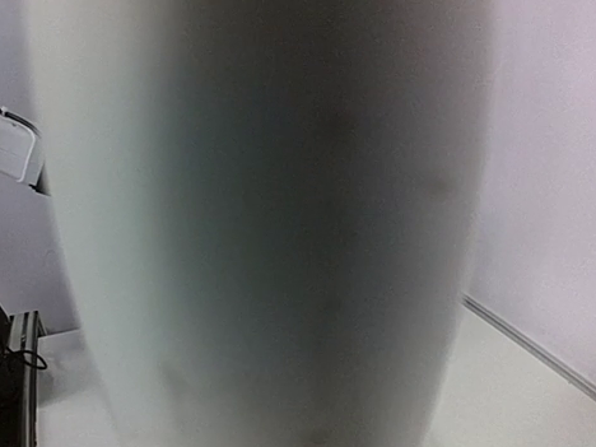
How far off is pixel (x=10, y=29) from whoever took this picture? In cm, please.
49.5

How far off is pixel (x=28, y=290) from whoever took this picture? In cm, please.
64.2

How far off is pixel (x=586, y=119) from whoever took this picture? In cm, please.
51.0

